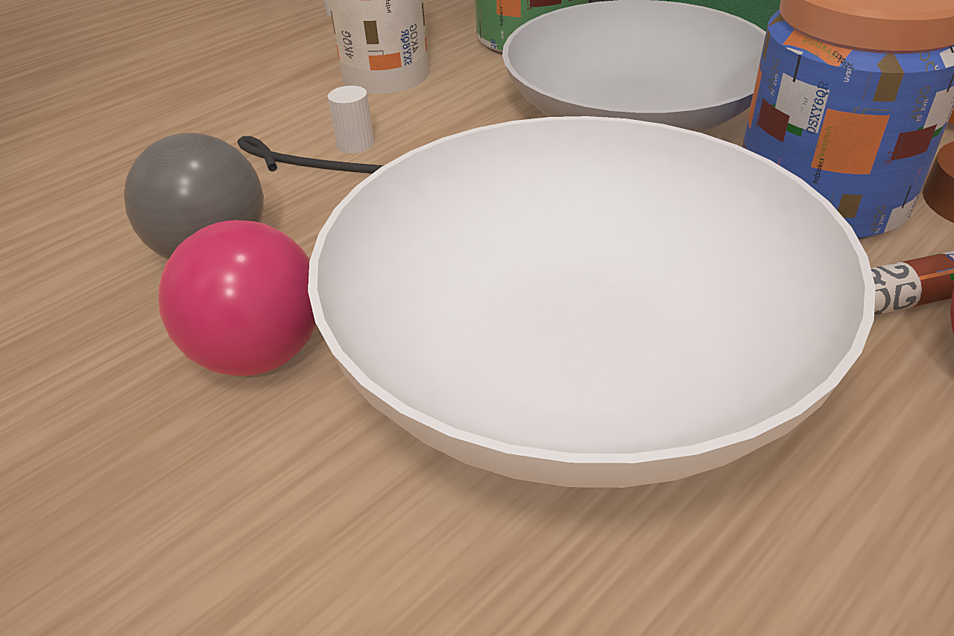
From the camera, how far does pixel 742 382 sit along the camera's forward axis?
10.34 inches

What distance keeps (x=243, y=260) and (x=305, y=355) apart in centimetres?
5.5

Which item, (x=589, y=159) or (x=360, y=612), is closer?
(x=360, y=612)

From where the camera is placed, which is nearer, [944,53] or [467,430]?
[467,430]

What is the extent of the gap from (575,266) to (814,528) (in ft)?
0.458

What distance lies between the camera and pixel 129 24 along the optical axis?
573 mm

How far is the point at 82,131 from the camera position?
44.7 centimetres

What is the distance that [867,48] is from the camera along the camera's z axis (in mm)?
280

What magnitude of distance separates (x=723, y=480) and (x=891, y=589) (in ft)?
0.177

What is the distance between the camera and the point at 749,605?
21.5 centimetres

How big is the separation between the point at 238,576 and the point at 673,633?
126 mm

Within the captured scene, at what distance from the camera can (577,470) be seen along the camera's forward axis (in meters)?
0.197

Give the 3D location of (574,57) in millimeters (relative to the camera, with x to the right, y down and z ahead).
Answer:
(59, -158, 464)

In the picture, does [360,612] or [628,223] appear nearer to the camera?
[360,612]

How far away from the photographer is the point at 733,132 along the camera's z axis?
412 mm

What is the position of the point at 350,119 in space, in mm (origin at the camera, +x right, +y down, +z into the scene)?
(-66, -104, 400)

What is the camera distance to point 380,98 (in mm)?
461

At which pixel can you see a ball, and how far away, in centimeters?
[237, 298], 25.3 centimeters
